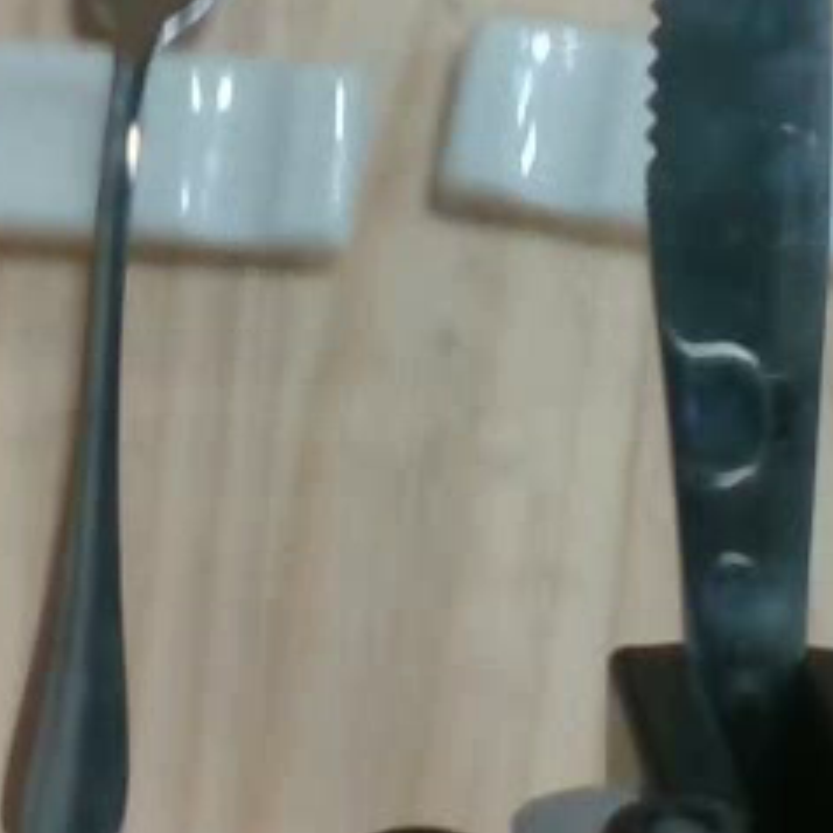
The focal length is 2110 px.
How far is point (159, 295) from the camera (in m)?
0.385
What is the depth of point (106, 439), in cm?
38.0
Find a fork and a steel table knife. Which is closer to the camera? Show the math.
Fork: pixel (110, 243), depth ~ 38.1 cm
Steel table knife: pixel (743, 281), depth ~ 17.6 cm
Compare the depths: 17.6 < 38.1
Closer: steel table knife
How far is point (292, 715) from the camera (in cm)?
37.0
